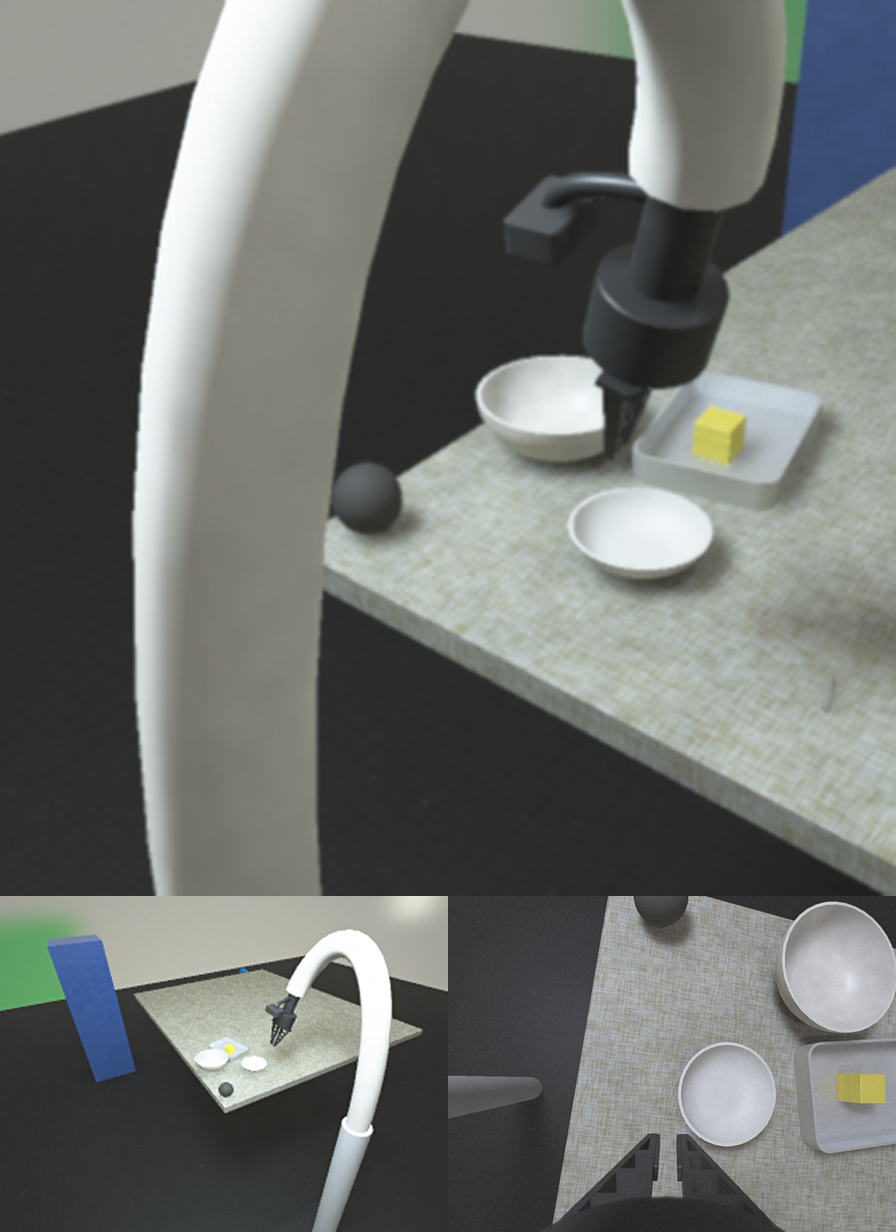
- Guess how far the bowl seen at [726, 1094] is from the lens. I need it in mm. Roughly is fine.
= 304
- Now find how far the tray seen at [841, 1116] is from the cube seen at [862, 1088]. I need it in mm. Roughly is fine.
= 48
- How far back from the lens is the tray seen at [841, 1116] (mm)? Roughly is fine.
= 332
